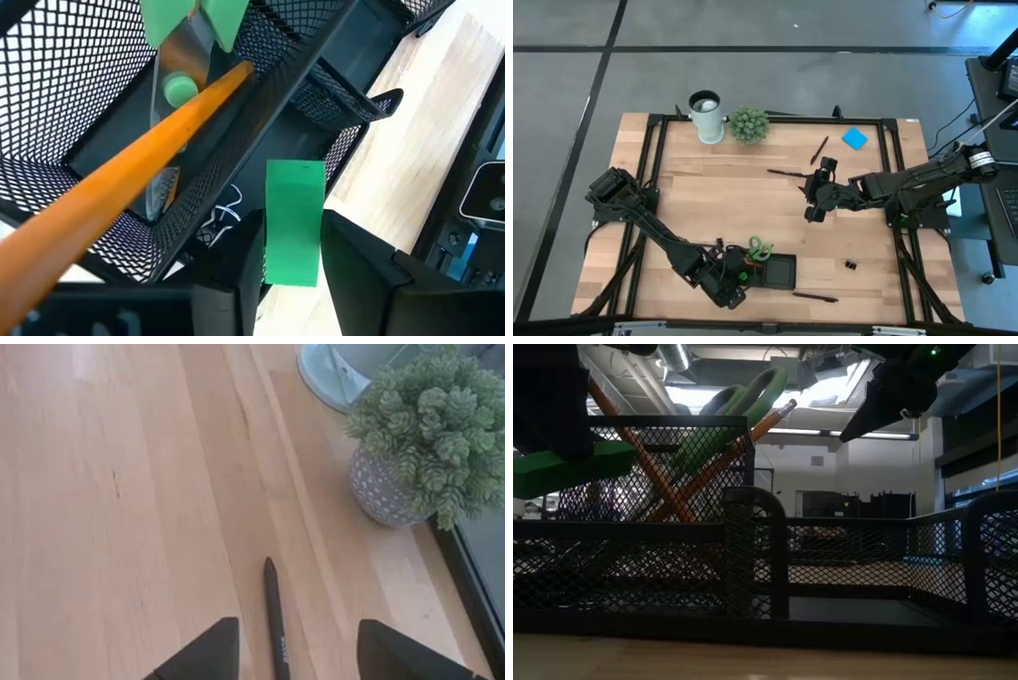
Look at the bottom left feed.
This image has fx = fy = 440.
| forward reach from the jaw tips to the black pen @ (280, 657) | 0.166 m |
